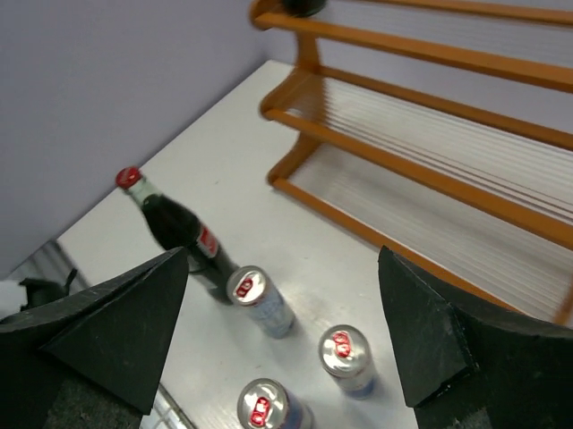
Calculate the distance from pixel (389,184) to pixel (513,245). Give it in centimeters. Roughly 21.2 cm in a straight line.
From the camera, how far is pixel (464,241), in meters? 0.523 m, roughly.
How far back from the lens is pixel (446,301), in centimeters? The camera is 8.8 cm from pixel (446,301).
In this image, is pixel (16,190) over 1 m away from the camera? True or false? false
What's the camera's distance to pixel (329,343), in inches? Its depth is about 14.2 in.
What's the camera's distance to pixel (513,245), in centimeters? That's 50.1 cm.
